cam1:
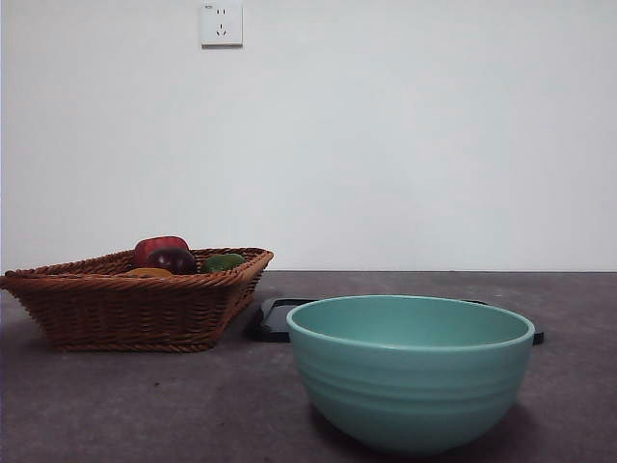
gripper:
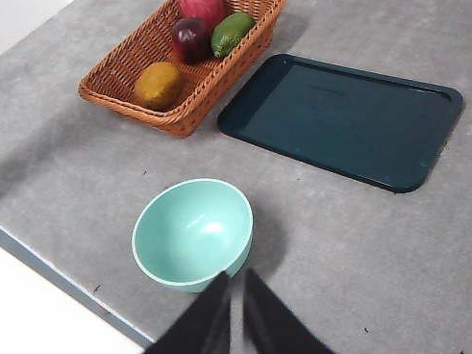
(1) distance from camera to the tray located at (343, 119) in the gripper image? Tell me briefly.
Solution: Its depth is about 52.7 centimetres.
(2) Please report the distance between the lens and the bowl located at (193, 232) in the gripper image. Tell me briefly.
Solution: Somewhere near 45.4 centimetres.
